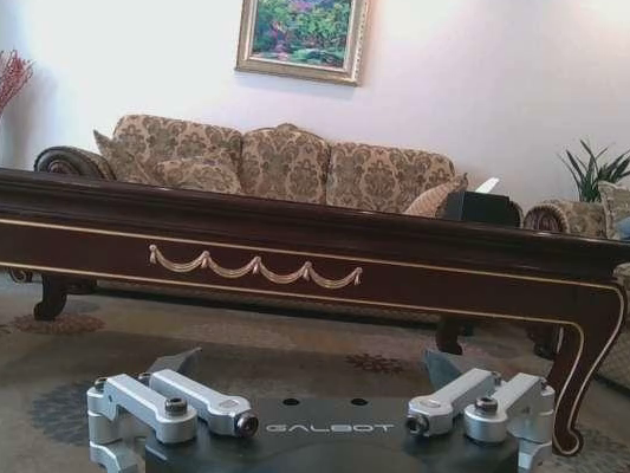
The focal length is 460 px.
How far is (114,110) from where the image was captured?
2.922m

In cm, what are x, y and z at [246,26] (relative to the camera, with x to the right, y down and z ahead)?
(-43.9, -133.8, 296.3)

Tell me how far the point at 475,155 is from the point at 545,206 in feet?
4.042

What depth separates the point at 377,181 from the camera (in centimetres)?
275.4

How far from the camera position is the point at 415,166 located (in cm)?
280.0

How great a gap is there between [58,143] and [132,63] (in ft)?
2.294

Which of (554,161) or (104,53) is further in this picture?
(554,161)

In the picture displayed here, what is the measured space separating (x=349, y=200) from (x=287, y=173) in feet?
1.316

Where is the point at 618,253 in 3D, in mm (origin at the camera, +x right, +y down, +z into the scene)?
(669, 38, 1047)

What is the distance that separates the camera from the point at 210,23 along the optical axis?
9.663 ft

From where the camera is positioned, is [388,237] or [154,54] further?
[154,54]

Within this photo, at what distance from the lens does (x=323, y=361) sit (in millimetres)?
1563

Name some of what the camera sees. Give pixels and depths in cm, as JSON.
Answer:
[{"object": "table", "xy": [274, 261], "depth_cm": 98.6}]

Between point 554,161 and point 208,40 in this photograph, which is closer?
point 208,40

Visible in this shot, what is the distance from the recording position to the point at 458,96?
3.139 metres

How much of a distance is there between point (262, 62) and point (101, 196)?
2.318 metres

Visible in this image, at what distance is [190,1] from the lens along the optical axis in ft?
9.588

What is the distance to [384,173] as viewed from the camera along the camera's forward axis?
2765mm
